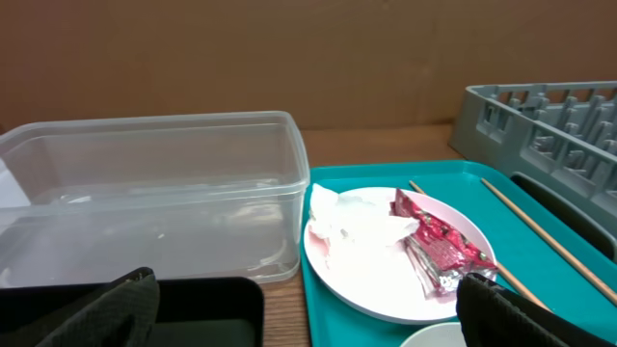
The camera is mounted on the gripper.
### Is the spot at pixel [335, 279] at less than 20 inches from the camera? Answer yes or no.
Yes

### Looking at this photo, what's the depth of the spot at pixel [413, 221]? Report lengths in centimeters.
I'd say 31.8 centimeters.

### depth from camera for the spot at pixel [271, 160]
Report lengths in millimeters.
Depth: 429 millimeters.

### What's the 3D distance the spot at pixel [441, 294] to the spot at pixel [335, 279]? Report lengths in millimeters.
I'd say 93 millimeters.

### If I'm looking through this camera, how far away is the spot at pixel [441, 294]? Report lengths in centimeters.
It's 27.2 centimeters away.

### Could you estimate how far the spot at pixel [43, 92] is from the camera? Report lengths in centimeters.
Somewhere near 53.8 centimeters.

